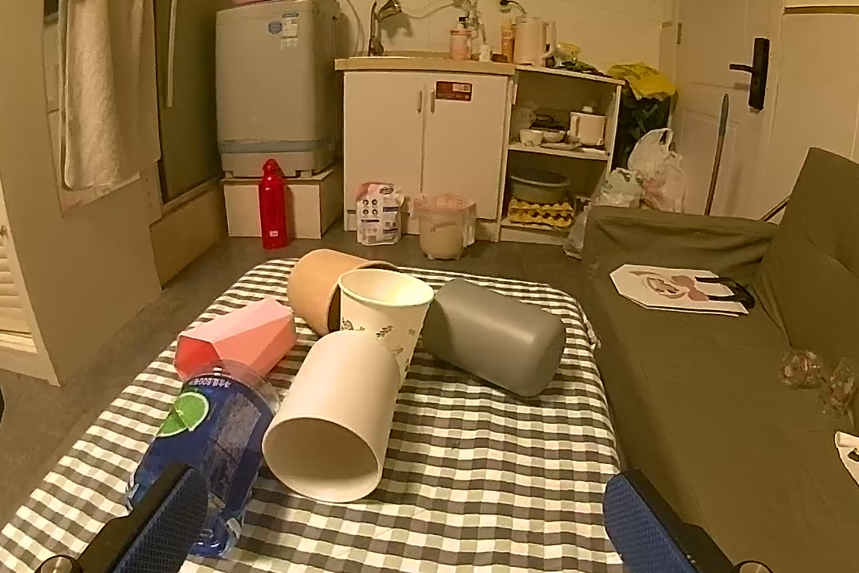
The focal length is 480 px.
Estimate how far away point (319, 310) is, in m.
0.388
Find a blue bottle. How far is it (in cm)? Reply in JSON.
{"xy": [212, 431], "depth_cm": 24.1}
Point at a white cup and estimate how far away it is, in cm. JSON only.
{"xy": [331, 415], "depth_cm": 25.1}
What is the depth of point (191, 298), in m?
1.603
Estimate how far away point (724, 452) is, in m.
0.580
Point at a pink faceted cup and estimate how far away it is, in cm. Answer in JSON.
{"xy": [239, 338], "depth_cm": 34.2}
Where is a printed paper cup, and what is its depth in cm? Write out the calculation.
Pixel: (381, 311)
Edges: (341, 304), (420, 331)
Apparent size = √((420 − 341)² + (331 − 304)²) = 83 px
True size ≈ 6.0 cm
Distance = focal length × true size / apparent size = 480 × 6.0 / 83 = 34.7 cm
